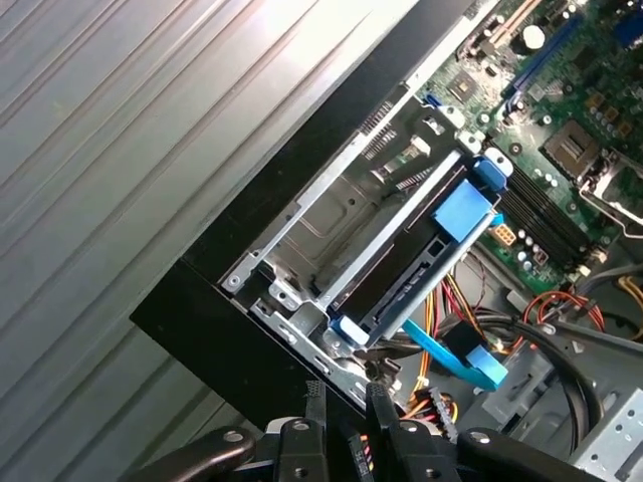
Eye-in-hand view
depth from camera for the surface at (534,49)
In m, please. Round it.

0.35 m

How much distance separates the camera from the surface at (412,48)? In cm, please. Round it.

18 cm

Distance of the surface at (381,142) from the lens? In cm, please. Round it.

28 cm

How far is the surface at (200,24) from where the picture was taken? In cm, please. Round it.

34 cm

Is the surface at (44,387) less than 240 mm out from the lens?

no

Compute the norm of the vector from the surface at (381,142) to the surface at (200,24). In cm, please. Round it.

20 cm

